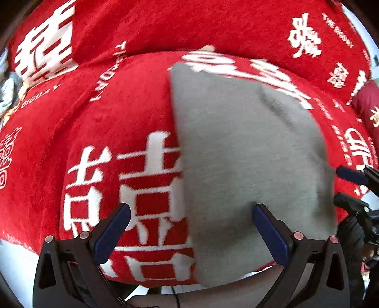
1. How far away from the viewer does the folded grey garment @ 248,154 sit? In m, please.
0.134
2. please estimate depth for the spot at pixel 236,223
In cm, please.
11.2
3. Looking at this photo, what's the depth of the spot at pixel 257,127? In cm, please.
15.4
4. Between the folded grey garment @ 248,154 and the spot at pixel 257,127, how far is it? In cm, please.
4.4
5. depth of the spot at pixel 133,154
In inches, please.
6.9
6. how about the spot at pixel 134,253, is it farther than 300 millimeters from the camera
No
